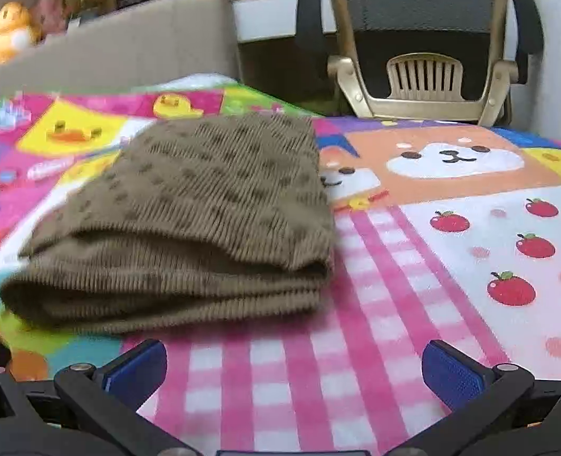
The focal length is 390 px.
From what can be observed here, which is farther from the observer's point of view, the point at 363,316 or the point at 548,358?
the point at 363,316

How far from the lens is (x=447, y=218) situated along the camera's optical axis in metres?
0.278

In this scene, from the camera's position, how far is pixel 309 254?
0.208 m

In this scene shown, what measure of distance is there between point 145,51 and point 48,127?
2.412ft

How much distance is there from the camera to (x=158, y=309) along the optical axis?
0.210 m

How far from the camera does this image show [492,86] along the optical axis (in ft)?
2.744

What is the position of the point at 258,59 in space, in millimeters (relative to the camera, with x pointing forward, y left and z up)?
(1449, 91, 665)

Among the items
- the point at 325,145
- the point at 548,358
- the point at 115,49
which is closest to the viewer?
the point at 548,358

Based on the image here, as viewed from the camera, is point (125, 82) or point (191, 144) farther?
point (125, 82)

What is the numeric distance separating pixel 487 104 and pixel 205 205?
2.892ft

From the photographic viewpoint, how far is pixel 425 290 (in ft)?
0.692

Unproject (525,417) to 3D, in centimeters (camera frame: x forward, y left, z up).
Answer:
(7.2, -5.9, -4.4)

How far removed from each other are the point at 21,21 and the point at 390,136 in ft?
6.745

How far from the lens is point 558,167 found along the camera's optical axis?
1.122ft

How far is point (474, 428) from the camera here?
2.35 inches

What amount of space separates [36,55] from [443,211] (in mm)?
1750

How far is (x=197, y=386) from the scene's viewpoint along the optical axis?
0.577ft

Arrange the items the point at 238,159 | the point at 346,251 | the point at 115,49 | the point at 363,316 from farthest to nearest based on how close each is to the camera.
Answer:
1. the point at 115,49
2. the point at 238,159
3. the point at 346,251
4. the point at 363,316

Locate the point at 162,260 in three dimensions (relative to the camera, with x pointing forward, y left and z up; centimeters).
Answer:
(21.1, 6.6, -1.8)

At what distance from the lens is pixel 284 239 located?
0.223 metres

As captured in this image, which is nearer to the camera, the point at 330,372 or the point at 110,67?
the point at 330,372

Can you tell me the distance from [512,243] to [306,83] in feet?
4.692

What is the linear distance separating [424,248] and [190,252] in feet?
0.491
